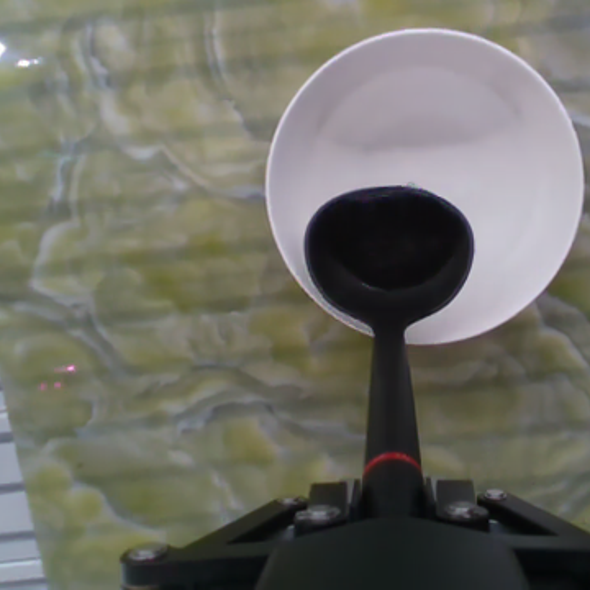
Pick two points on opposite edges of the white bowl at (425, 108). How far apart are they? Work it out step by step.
Physical span ~ 18.2 cm
Opposite edges: (266, 186), (582, 186)
Span in pixels = 582 - 266 = 316 px
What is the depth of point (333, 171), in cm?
48.4
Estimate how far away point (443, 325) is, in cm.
45.2
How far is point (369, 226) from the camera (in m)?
0.326
